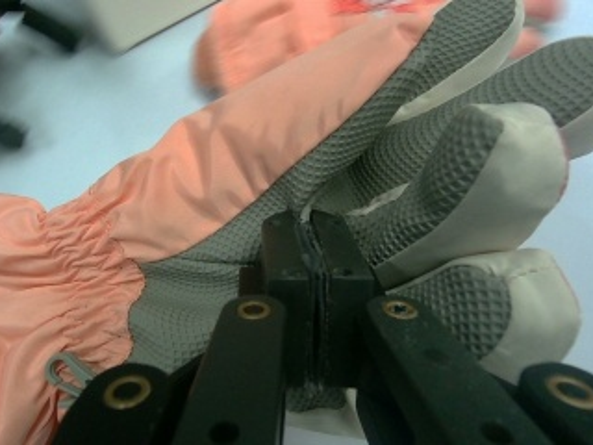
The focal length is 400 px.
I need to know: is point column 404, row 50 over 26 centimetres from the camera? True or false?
False

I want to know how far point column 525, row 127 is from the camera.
7.4 centimetres

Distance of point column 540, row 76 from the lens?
9.3 centimetres

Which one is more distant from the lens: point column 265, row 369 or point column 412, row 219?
Point column 412, row 219

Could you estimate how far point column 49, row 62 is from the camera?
29.0 centimetres

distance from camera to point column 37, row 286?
15.5 centimetres

